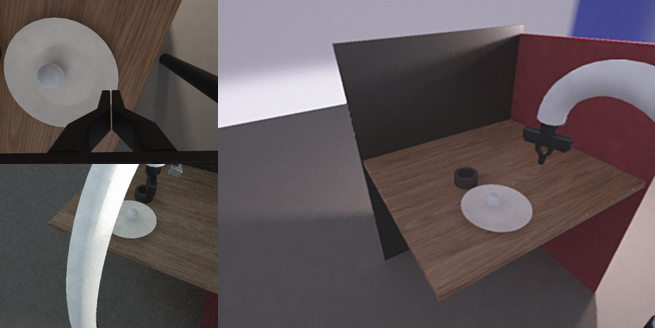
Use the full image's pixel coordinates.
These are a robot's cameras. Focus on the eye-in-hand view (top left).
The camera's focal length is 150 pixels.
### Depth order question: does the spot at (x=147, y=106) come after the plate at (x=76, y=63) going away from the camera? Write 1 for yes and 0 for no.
1

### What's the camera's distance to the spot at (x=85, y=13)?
approx. 32.1 cm

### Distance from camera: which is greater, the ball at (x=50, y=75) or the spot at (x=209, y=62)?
the spot at (x=209, y=62)

